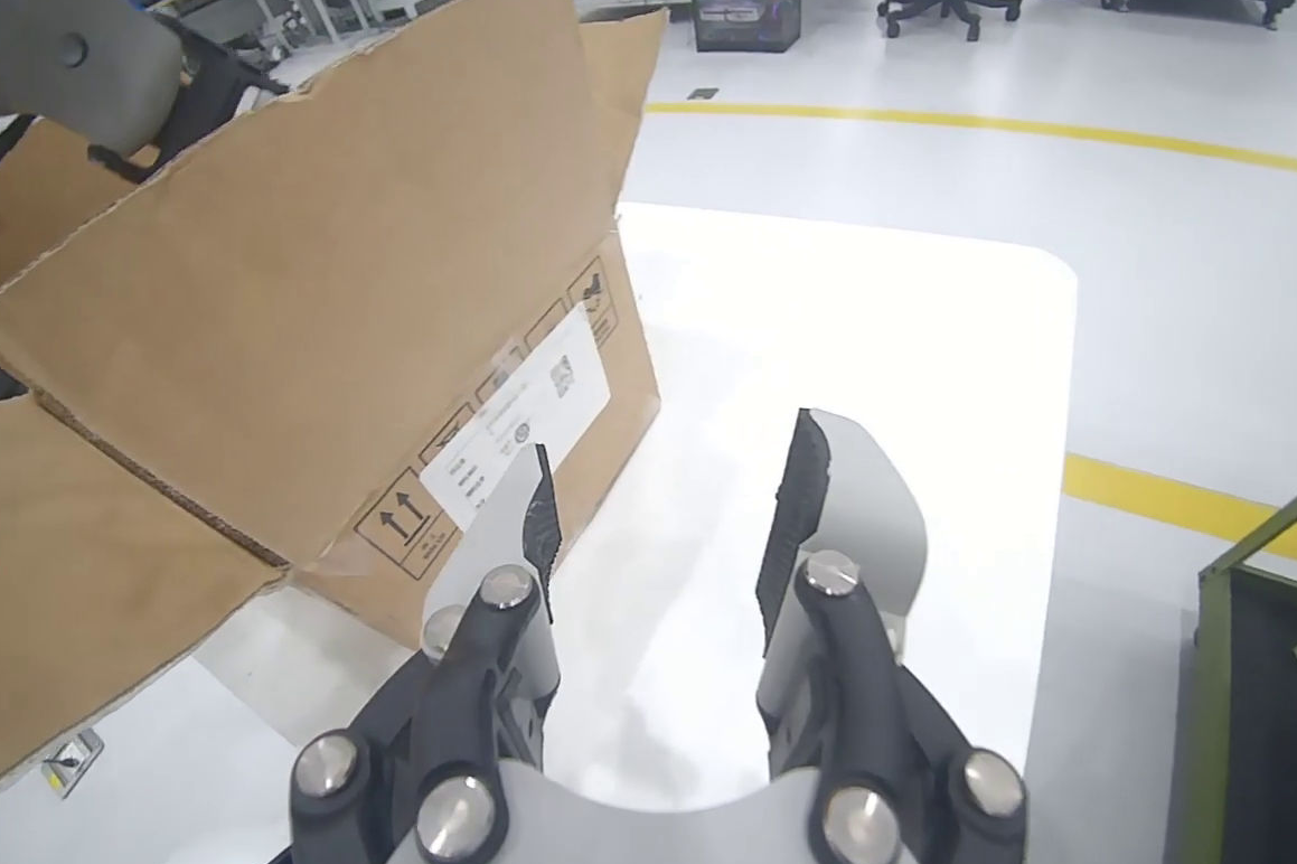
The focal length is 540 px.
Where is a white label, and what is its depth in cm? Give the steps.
Position in the image: (527, 411)
Endpoints: (447, 514), (598, 350)
Size in pixels = √((598 - 447)² + (514 - 350)²) = 223 px
Real size ≈ 12.2 cm
Distance from the camera = focal length × real size / size in pixels = 540 × 12.2 / 223 = 29.5 cm
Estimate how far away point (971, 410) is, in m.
0.37
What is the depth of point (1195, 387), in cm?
105.3
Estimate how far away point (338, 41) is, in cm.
394.6
